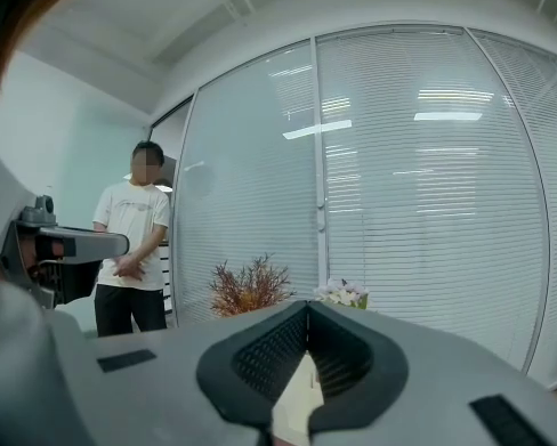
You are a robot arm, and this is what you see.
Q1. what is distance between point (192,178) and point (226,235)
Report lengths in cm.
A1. 52 cm

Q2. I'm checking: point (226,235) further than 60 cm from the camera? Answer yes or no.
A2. yes

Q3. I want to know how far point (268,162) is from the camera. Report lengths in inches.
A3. 33 in

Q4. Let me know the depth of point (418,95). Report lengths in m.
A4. 0.50 m

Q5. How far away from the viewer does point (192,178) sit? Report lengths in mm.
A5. 1136 mm

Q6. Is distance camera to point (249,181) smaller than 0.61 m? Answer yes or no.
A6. no

